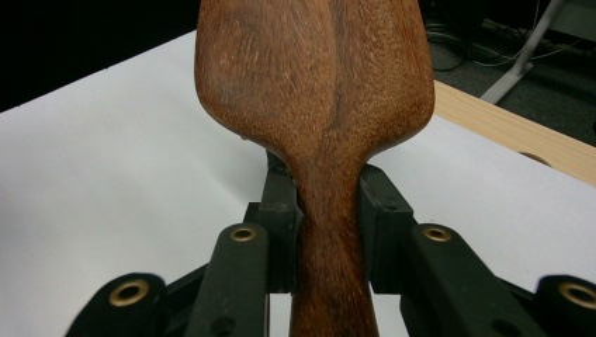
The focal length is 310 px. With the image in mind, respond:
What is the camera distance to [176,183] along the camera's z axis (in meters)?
0.331

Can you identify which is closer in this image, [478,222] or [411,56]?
[411,56]

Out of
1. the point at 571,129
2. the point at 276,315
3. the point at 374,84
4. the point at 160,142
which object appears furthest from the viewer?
the point at 571,129

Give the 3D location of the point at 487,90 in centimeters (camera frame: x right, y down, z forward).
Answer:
(85.6, -34.9, 137.0)

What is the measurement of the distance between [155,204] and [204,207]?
2.06 inches

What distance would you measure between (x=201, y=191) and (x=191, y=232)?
4.7 cm

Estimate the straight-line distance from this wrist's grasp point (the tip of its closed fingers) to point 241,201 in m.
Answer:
0.213

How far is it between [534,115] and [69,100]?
5.282 ft

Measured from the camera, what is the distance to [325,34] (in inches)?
3.57

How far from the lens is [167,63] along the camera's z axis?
482 mm

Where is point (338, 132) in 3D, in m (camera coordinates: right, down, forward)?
(0.012, -0.010, 0.090)

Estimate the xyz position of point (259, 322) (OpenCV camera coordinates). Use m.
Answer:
(-0.006, 0.024, 0.047)

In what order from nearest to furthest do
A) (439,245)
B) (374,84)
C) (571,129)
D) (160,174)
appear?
1. (439,245)
2. (374,84)
3. (160,174)
4. (571,129)

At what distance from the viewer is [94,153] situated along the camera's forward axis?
0.364 meters

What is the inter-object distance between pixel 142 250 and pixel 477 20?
165.2 cm

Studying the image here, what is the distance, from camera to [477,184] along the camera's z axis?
31.3 cm

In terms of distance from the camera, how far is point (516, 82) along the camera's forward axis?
4.576 ft

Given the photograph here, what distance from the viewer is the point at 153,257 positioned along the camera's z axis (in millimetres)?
277

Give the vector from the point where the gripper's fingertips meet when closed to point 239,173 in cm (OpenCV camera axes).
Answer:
(-7.2, 0.0, 22.3)

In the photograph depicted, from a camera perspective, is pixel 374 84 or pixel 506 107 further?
pixel 506 107

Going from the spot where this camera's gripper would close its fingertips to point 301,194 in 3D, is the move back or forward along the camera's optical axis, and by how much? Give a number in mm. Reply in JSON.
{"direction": "back", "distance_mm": 23}

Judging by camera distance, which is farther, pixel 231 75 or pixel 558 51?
pixel 558 51

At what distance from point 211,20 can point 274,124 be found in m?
0.038

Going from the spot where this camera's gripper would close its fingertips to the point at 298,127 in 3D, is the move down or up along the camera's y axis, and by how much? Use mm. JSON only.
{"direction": "up", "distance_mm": 19}

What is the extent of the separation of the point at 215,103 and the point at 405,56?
0.195 ft

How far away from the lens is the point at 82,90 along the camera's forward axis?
444mm

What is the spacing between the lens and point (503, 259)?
0.862 ft
